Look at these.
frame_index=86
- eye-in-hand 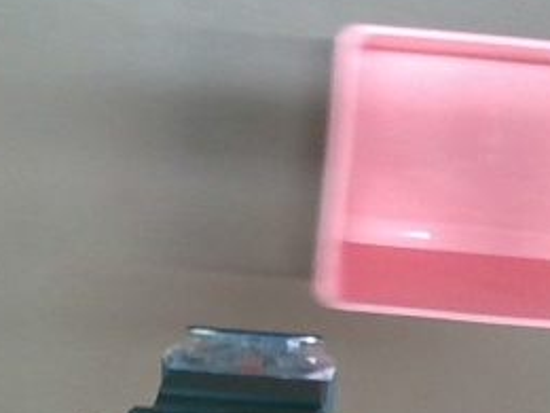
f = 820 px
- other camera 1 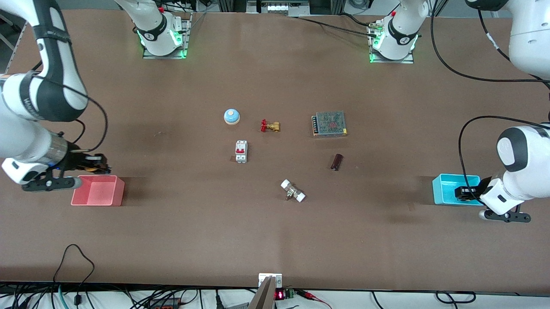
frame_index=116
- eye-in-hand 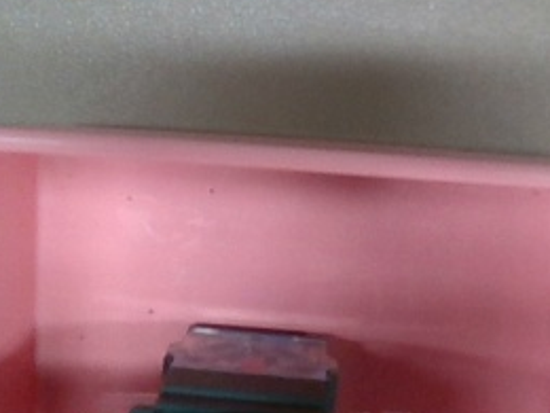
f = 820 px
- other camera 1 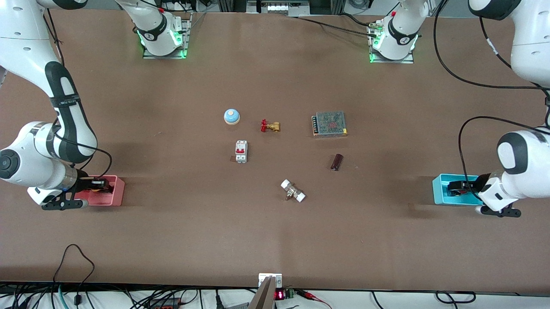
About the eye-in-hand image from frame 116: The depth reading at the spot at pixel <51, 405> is 206 mm.
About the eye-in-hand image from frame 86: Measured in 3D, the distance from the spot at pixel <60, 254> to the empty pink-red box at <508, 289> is 206 mm.
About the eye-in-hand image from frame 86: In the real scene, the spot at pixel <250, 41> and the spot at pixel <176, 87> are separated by 40 mm, point to point.
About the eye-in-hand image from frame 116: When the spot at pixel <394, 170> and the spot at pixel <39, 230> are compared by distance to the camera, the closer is the spot at pixel <394, 170>.
